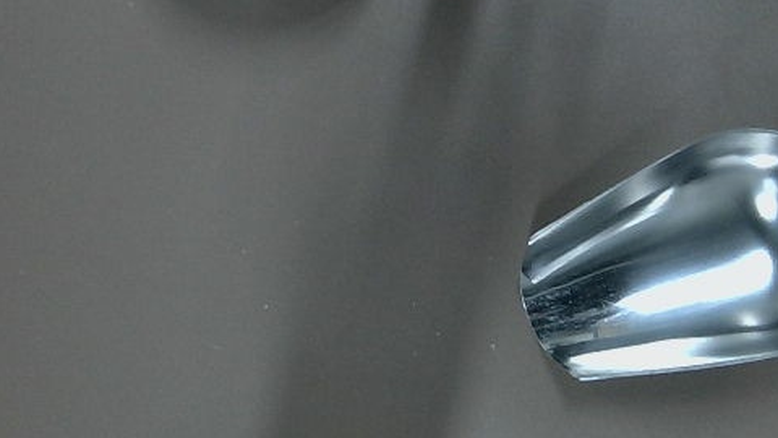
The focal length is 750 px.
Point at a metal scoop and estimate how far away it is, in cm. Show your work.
Position in the image: (728, 255)
Opposite edges: (724, 134), (756, 358)
Size in pixels = √((756 − 724)² + (358 − 134)²) = 226 px
True size ≈ 9.6 cm
Distance = focal length × true size / size in pixels = 750 × 9.6 / 226 = 31.9 cm
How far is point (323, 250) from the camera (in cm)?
37.6
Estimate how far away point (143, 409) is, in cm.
37.9
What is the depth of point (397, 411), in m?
0.366
